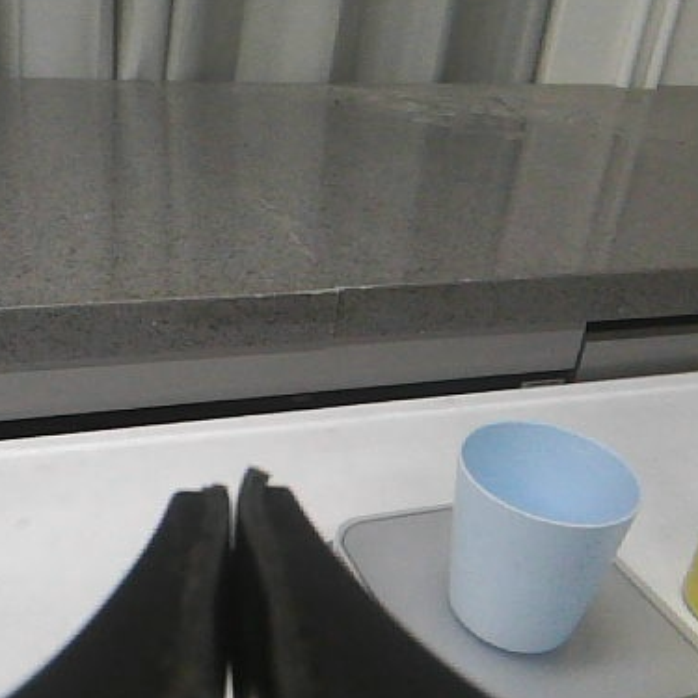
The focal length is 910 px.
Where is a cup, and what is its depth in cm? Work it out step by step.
Pixel: (553, 563)
Opposite edges: (529, 653), (555, 427)
Size in pixels = √((555 − 529)² + (653 − 427)²) = 227 px
Real size ≈ 9.9 cm
Distance = focal length × real size ÷ size in pixels = 910 × 9.9 ÷ 227 = 39.7 cm
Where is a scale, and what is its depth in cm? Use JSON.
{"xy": [631, 689], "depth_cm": 39.1}
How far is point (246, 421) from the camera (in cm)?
62.2
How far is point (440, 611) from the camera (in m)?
0.423
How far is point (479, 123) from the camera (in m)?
1.036
